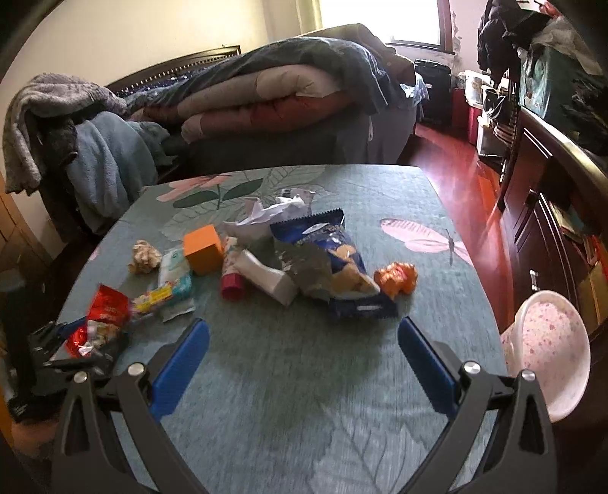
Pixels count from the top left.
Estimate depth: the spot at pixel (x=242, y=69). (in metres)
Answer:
0.461 metres
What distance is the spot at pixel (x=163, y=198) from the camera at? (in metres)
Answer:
0.384 metres
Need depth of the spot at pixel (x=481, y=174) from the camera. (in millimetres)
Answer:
1288 millimetres
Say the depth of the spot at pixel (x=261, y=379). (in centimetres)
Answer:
15.7 centimetres
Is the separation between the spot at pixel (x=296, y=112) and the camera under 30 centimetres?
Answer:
nope
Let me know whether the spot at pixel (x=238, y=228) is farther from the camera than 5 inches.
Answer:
yep
